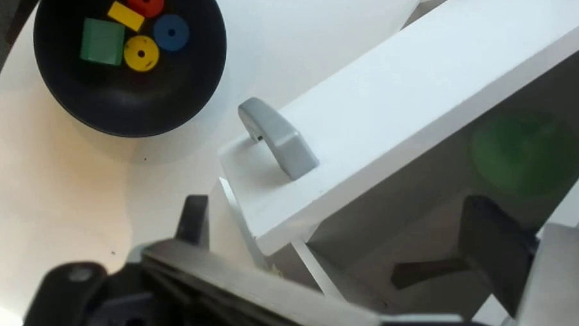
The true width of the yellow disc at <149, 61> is three centimetres.
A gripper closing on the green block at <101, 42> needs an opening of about four centimetres.
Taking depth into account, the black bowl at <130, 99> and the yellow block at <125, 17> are eight centimetres apart.
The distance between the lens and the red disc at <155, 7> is forty-six centimetres.
